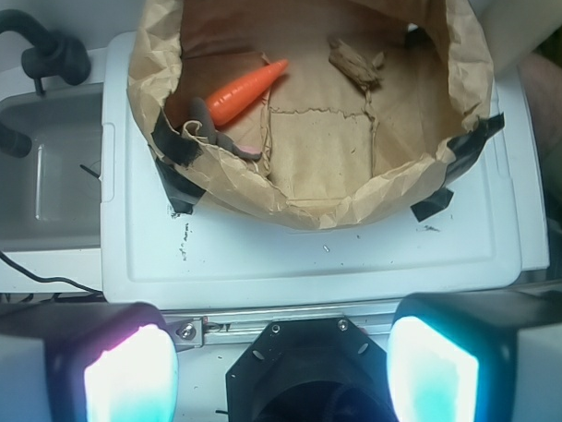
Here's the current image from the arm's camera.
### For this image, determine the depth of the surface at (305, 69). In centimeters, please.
It's roughly 31.8 centimeters from the lens.

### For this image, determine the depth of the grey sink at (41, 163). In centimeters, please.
It's roughly 34.9 centimeters from the lens.

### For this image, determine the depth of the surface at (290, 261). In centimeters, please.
It's roughly 30.3 centimeters from the lens.

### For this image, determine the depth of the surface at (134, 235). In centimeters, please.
It's roughly 31.1 centimeters from the lens.

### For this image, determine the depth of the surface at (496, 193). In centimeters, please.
It's roughly 31.5 centimeters from the lens.

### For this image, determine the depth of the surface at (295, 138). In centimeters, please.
It's roughly 30.7 centimeters from the lens.

